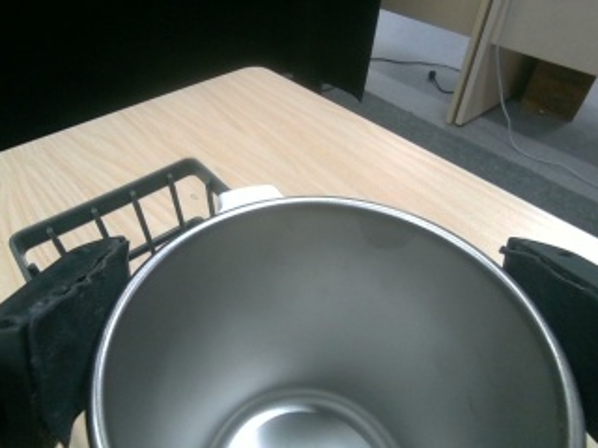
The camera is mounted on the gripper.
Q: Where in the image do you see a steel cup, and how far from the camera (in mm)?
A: column 327, row 327, 103 mm
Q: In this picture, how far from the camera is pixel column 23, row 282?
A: 272 mm
